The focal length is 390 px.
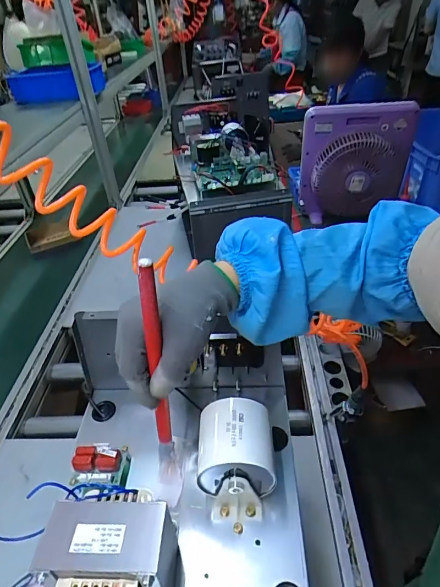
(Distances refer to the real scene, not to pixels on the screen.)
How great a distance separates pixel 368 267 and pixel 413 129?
980 mm

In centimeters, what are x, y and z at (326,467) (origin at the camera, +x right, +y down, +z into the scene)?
(18.2, 29.7, 67.0)

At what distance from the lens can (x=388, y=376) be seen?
1.350 meters

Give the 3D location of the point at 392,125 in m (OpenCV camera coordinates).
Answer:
(0.472, -0.459, 1.068)

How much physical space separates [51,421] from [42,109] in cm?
98.0

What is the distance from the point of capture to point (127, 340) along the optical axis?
1.061ft

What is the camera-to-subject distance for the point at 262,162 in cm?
112.1

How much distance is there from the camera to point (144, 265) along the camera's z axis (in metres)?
0.271

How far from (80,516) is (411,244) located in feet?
1.184

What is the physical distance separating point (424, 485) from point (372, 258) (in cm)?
122.8

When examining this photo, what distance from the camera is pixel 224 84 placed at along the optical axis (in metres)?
1.576

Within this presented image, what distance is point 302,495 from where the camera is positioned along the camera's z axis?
63.8cm

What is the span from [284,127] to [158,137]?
674 mm

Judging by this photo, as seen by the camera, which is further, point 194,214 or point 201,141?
point 201,141

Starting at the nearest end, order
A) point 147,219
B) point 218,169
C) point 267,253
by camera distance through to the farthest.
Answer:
point 267,253
point 218,169
point 147,219

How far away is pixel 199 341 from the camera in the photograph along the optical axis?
0.322 metres

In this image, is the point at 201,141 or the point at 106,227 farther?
the point at 201,141

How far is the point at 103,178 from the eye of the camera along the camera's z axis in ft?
4.795

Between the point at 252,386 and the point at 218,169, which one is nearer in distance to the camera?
the point at 252,386

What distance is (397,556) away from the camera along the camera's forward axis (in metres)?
1.117

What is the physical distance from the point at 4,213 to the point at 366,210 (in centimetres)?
130.0

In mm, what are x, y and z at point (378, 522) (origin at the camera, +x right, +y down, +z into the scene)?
(485, 701, 1199)

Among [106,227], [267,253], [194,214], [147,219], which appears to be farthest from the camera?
[147,219]
